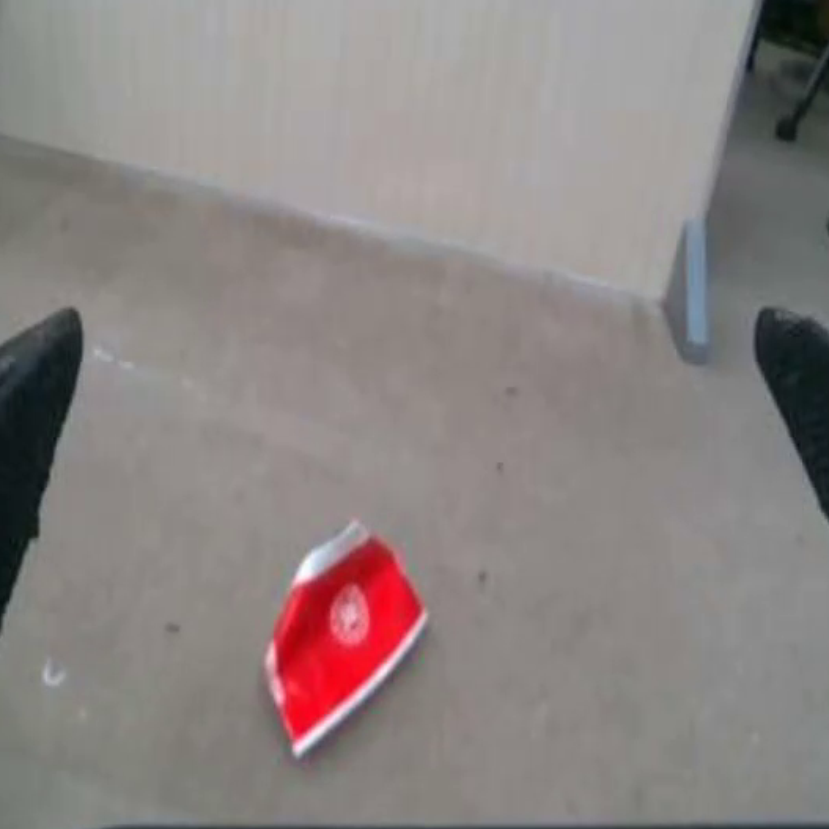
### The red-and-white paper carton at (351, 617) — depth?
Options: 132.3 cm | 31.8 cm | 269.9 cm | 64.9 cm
64.9 cm

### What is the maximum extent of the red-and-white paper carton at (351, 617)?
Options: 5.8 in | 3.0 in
5.8 in

